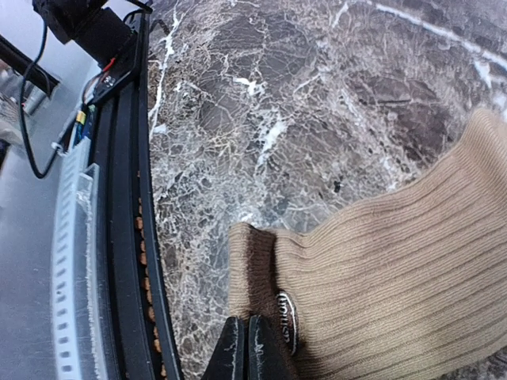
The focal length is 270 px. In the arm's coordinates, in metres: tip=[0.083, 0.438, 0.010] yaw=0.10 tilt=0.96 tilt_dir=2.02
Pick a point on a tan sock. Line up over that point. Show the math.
Tan sock: at (394, 285)
Where the gripper would land: (247, 328)
Error right in the image ≈ 0.054 m
Error up in the image ≈ 0.012 m
Image right, in the arm's axes = (cos(yaw), sin(yaw)) = (cos(0.10), sin(0.10)) = (0.995, 0.100)
Image up, in the arm's axes = (-sin(yaw), cos(yaw)) = (-0.100, 0.995)
Move = error right × image right + error up × image up = 0.054 × (0.995, 0.100) + 0.012 × (-0.100, 0.995) = (0.053, 0.017) m
Goal = tip + move = (0.083, 0.438) + (0.053, 0.017) = (0.136, 0.455) m
Length of the move = √(0.053² + 0.017²) = 0.056 m
Lined up before the move (within 0.02 m)? 0.056 ≥ 0.02, so no
